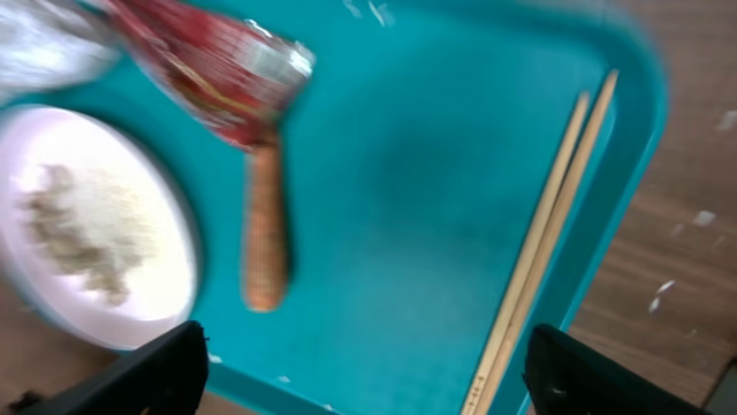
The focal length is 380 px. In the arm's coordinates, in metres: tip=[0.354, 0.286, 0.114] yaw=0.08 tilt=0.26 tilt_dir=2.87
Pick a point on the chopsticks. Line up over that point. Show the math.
Chopsticks: pixel (541, 247)
Going straight down, the gripper lands at: (421, 197)
Offset right in the image ~ 0.066 m
Offset up in the image ~ -0.020 m
Image right, in the arm's axes = (cos(yaw), sin(yaw)) = (cos(0.08), sin(0.08)) = (0.997, 0.080)
Image up, in the arm's axes = (-sin(yaw), cos(yaw)) = (-0.080, 0.997)
Move = offset right * image right + offset up * image up = 0.066 * (0.997, 0.080) + (-0.020) * (-0.080, 0.997) = (0.067, -0.015) m
Target = tip + move = (0.354, 0.286) + (0.067, -0.015) = (0.421, 0.271) m
Length of the move = sqrt(0.067**2 + (-0.015)**2) = 0.069 m
Lined up to begin with (within 0.02 m)? 0.069 >= 0.02, so no
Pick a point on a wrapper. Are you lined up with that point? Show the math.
Wrapper: pixel (213, 62)
Going straight down, the gripper lands at: (421, 197)
Offset right in the image ~ -0.116 m
Offset up in the image ~ 0.070 m
Image right, in the arm's axes = (cos(yaw), sin(yaw)) = (cos(0.08), sin(0.08)) = (0.997, 0.080)
Image up, in the arm's axes = (-sin(yaw), cos(yaw)) = (-0.080, 0.997)
Move = offset right * image right + offset up * image up = -0.116 * (0.997, 0.080) + 0.070 * (-0.080, 0.997) = (-0.121, 0.061) m
Target = tip + move = (0.354, 0.286) + (-0.121, 0.061) = (0.233, 0.347) m
Length of the move = sqrt((-0.121)**2 + 0.061**2) = 0.136 m
Lined up (within 0.02 m)? 0.136 >= 0.02, so no
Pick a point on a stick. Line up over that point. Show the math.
Stick: pixel (263, 235)
Going straight down, the gripper lands at: (421, 197)
Offset right in the image ~ -0.088 m
Offset up in the image ~ -0.025 m
Image right, in the arm's axes = (cos(yaw), sin(yaw)) = (cos(0.08), sin(0.08)) = (0.997, 0.080)
Image up, in the arm's axes = (-sin(yaw), cos(yaw)) = (-0.080, 0.997)
Move = offset right * image right + offset up * image up = -0.088 * (0.997, 0.080) + (-0.025) * (-0.080, 0.997) = (-0.086, -0.032) m
Target = tip + move = (0.354, 0.286) + (-0.086, -0.032) = (0.268, 0.254) m
Length of the move = sqrt((-0.086)**2 + (-0.032)**2) = 0.092 m
Lined up to begin with (within 0.02 m)? 0.092 >= 0.02, so no
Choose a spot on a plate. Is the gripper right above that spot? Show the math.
Plate: pixel (161, 279)
Going straight down, the gripper lands at: (421, 197)
Offset right in the image ~ -0.186 m
Offset up in the image ~ -0.079 m
Image right, in the arm's axes = (cos(yaw), sin(yaw)) = (cos(0.08), sin(0.08)) = (0.997, 0.080)
Image up, in the arm's axes = (-sin(yaw), cos(yaw)) = (-0.080, 0.997)
Move = offset right * image right + offset up * image up = -0.186 * (0.997, 0.080) + (-0.079) * (-0.080, 0.997) = (-0.179, -0.094) m
Target = tip + move = (0.354, 0.286) + (-0.179, -0.094) = (0.175, 0.192) m
Length of the move = sqrt((-0.179)**2 + (-0.094)**2) = 0.202 m
Lined up (within 0.02 m)? 0.202 >= 0.02, so no
